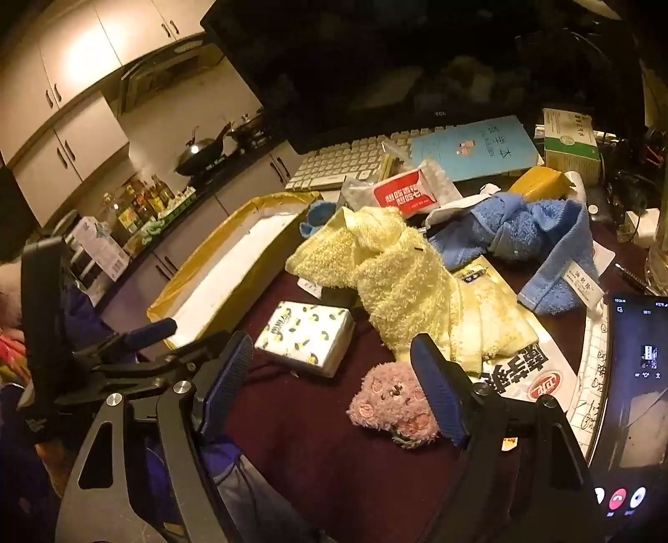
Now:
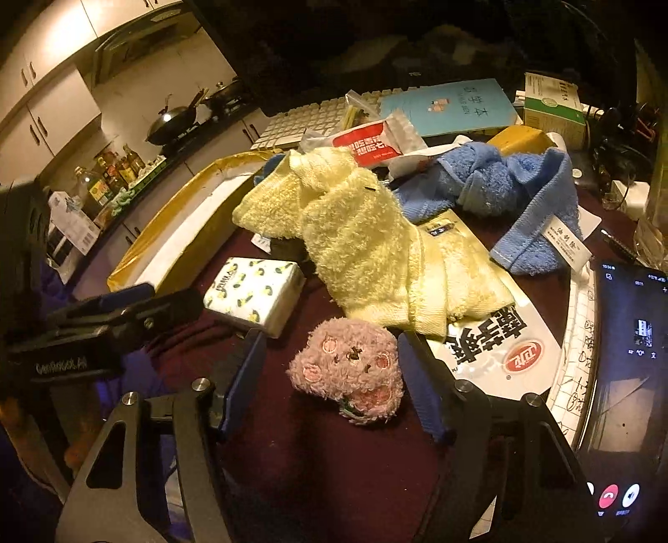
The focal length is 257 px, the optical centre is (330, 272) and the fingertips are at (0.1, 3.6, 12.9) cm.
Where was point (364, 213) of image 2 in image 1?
[414, 271]
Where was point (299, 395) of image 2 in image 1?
[357, 429]
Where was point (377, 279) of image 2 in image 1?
[424, 327]
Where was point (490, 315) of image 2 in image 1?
[518, 352]
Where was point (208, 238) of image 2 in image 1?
[253, 280]
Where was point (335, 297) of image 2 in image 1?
[386, 341]
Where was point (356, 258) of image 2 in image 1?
[407, 310]
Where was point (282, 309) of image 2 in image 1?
[337, 352]
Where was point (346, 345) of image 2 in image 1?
[389, 384]
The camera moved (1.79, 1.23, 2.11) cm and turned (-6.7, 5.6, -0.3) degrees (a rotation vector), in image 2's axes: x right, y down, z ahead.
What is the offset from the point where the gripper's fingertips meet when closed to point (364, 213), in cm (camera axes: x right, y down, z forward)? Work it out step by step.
Match in image 1: (414, 271)
Lens distortion: small
Corrected for the turn = (414, 271) rotated by (6.7, -5.6, 0.3) degrees = (388, 242)
Parallax in y = 242 − 213 = 29 px
Pixels from centre = 242 − 272 = -30 px
Depth = (focal length × move down − pixels from centre × move ahead) ÷ parallax = (257 × 1.23 − (-30) × 2.11) ÷ 29 = (316.11 − (-63.3)) ÷ 29 = 379.41 ÷ 29 = 13.1 cm
Right of the camera = (x − centre x) × depth ÷ focal length = (364 − 330) × 13.1 ÷ 257 = 1.7 cm
Down from the camera = (y − centre y) × depth ÷ focal length = (213 − 272) × 13.1 ÷ 257 = -3.0 cm
Offset = (right, down, depth) − fingertips = (1.7, -3.0, 13.1) − (0.1, 3.6, 12.9) = (1.6, -6.6, 0.2) cm
If I closed now, would that point be between the fingertips? no
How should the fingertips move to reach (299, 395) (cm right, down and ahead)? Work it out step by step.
Match in image 1: (357, 429)
Lens distortion: too large to triangulate
Estimated depth ≈ 13.2 cm
Right of the camera ≈ -1.7 cm
Down from the camera ≈ 6.9 cm
Offset = (right, down, depth) − fingertips = (-1.7, 6.9, 13.2) − (0.1, 3.6, 12.9) = (-1.8, 3.3, 0.3) cm
If I closed now, would that point be between the fingertips? no
